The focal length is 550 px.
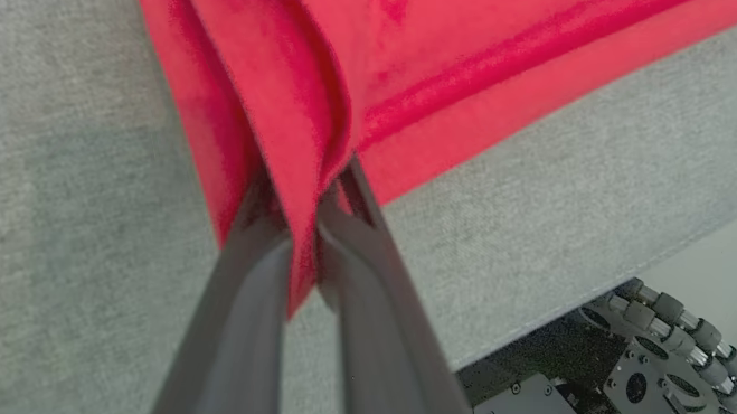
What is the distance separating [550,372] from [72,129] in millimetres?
455

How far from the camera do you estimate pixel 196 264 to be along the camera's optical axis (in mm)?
128

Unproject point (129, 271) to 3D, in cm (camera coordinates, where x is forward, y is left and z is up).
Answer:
(12.0, 5.3, -1.5)

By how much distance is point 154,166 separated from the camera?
11.6 cm

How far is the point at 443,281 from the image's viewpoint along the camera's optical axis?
0.557 ft

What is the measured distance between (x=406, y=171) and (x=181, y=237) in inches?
2.35

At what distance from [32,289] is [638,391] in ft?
1.614

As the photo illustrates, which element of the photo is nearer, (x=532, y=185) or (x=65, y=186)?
(x=65, y=186)

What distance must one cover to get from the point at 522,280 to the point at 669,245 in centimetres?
8.4

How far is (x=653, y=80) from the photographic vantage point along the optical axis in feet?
0.635

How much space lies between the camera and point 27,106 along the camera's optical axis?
100 mm

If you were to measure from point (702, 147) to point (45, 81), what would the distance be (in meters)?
0.226

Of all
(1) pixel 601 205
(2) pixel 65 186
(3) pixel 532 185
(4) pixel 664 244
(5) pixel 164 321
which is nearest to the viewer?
(2) pixel 65 186

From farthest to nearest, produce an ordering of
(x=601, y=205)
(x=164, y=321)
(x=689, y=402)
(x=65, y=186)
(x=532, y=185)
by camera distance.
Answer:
(x=689, y=402), (x=601, y=205), (x=532, y=185), (x=164, y=321), (x=65, y=186)

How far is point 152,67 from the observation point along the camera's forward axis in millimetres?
110

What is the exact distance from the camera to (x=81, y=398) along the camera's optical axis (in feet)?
0.405

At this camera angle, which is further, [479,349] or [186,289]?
[479,349]

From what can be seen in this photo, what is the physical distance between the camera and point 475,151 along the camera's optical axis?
0.158 m

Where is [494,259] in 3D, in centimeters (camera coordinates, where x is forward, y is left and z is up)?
(17.8, -3.8, -1.5)

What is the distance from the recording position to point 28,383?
0.380 ft

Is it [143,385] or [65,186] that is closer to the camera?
[65,186]

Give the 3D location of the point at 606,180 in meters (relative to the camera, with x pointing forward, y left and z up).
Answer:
(0.196, -0.080, 0.010)

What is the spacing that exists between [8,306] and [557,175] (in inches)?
6.15
